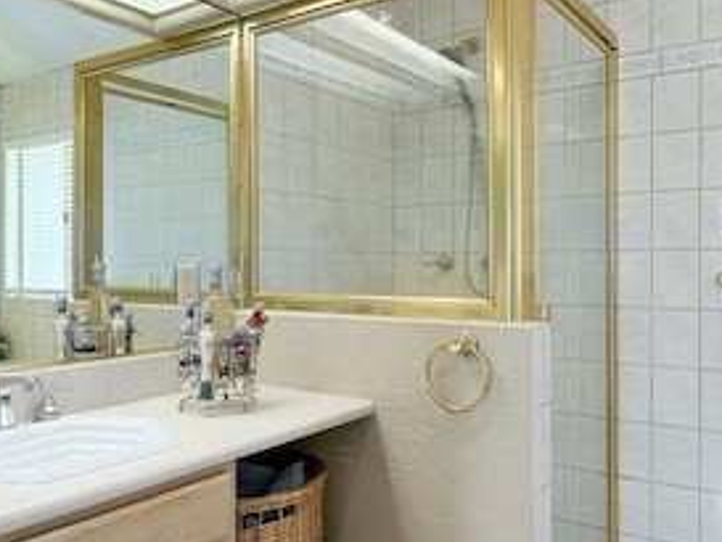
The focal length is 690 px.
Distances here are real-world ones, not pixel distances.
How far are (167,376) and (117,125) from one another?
73cm

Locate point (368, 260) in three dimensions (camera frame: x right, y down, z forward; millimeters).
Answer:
(20, -29, 2043)

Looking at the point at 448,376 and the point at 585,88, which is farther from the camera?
the point at 585,88

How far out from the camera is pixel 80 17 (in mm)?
1820

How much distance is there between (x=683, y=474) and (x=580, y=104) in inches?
50.6

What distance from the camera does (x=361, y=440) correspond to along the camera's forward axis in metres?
1.90

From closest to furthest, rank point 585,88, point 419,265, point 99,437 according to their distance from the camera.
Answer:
point 99,437, point 419,265, point 585,88

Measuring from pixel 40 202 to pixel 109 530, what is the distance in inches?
35.3

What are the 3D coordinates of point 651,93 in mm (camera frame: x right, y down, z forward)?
(995, -606, 2398)

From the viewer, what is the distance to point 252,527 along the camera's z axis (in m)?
1.59

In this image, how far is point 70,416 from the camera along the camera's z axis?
1.67m

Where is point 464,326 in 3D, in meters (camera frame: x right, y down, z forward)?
(0.26, 0.14, 1.73)

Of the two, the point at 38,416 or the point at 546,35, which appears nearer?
the point at 38,416

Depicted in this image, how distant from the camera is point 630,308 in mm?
2430

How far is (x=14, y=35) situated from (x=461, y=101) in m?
1.14

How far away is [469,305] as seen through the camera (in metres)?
1.76

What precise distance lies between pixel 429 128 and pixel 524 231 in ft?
1.62

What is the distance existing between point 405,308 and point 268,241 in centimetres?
55

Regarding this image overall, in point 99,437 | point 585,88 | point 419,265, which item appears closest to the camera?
point 99,437

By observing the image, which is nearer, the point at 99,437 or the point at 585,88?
the point at 99,437

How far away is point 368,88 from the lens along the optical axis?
84.7 inches

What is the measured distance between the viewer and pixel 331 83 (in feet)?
7.15

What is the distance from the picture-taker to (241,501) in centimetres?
161
